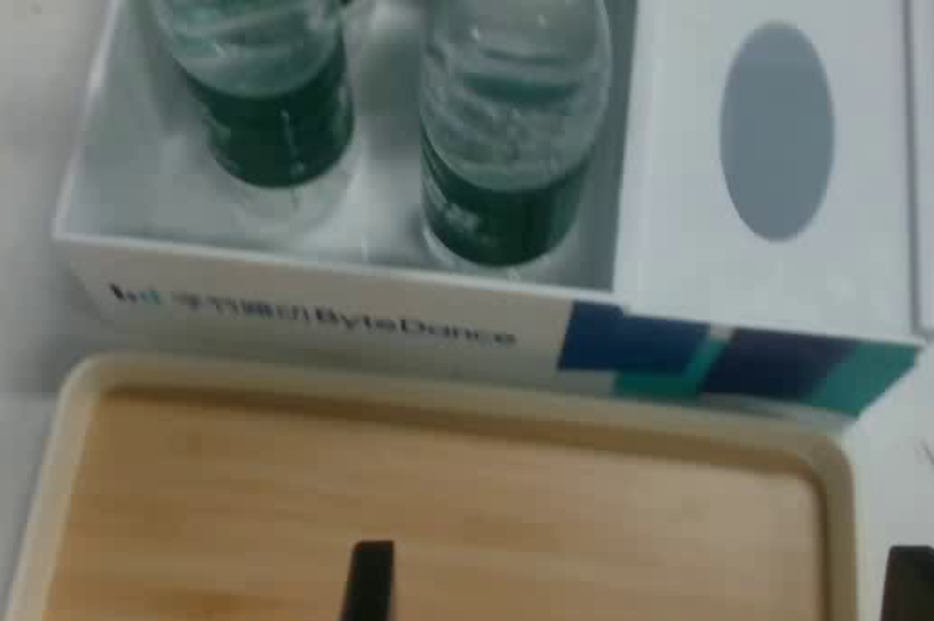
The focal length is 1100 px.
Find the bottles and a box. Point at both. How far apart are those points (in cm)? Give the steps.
Bottles: pixel (515, 104), depth ≈ 32.7 cm
Box: pixel (324, 313), depth ≈ 40.4 cm
Gap across the image ≈ 8.7 cm
Depth gap = 40.4 - 32.7 = 7.7 cm
Total distance = √(gap across the image² + depth gap²) = √(8.7² + 7.7²) = 11.6 cm
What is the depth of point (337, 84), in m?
0.397
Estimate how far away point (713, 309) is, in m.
0.372
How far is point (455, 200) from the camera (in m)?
0.381
